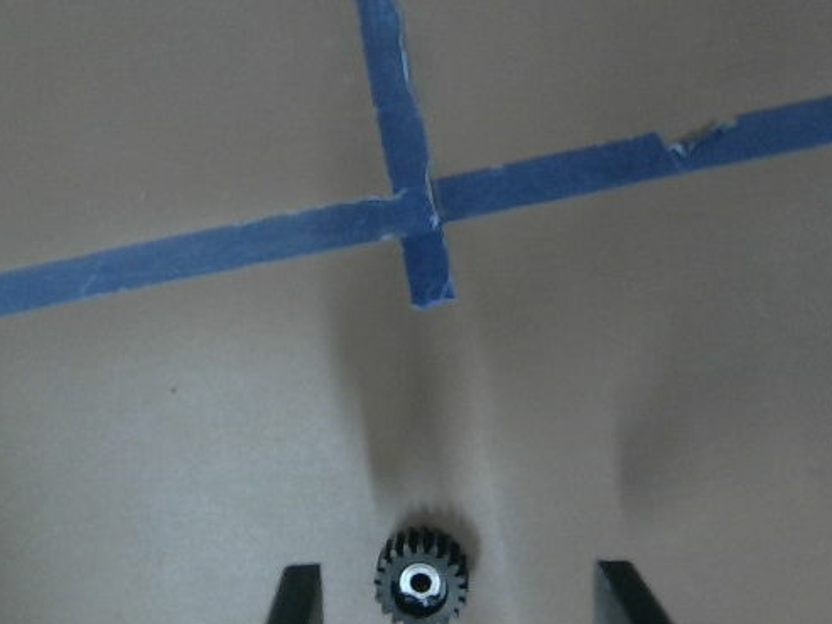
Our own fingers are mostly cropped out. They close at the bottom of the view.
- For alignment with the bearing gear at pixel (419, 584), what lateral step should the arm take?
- 0.007 m left.
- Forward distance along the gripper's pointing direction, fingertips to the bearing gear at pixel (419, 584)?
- 0.023 m.
